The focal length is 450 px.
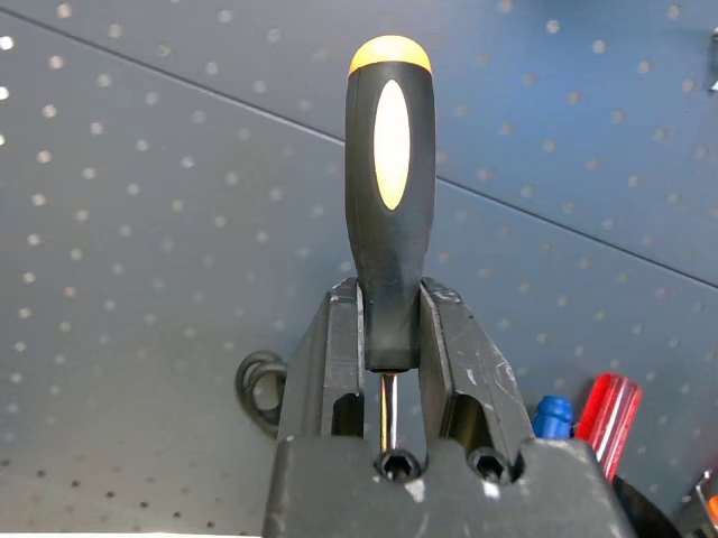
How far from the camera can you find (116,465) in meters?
0.294

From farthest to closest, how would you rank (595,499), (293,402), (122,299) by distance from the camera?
(122,299)
(293,402)
(595,499)

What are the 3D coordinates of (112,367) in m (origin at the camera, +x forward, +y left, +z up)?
(0.270, 0.151, -0.061)

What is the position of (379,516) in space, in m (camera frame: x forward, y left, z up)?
(0.053, -0.003, -0.030)

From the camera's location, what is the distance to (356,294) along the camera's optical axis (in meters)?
0.109

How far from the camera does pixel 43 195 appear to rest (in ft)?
0.779

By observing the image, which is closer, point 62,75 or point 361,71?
point 361,71

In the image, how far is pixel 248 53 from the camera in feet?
0.692

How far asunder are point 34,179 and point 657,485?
42.4cm

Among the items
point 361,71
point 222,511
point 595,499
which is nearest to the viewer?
point 595,499

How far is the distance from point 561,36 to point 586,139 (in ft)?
0.165

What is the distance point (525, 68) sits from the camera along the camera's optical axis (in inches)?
8.28

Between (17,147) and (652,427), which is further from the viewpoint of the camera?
(652,427)

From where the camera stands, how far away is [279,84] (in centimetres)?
21.5

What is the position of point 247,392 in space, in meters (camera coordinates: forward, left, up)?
(0.232, 0.058, -0.066)

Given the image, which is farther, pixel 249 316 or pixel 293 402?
pixel 249 316

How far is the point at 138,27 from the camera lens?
208 mm

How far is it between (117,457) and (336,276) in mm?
198

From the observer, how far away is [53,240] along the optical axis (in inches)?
9.67

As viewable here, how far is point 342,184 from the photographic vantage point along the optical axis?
0.756ft

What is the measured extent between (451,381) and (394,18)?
0.606 ft

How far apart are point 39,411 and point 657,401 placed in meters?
0.392

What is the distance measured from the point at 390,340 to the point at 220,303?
16.8 centimetres
